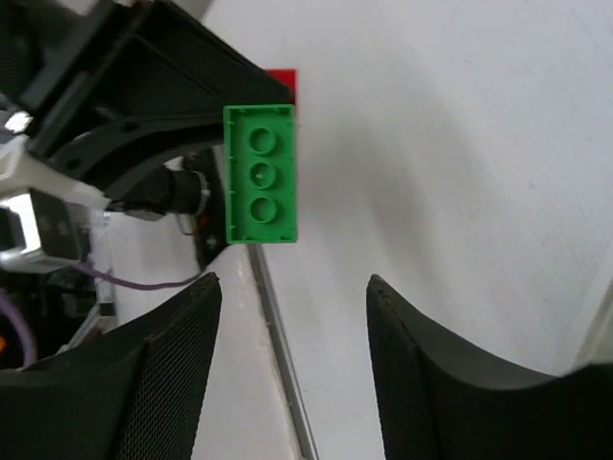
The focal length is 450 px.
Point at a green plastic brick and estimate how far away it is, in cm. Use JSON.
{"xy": [259, 131], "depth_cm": 20.6}
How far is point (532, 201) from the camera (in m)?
0.309
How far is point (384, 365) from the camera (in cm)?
11.0
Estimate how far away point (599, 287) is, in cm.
19.4
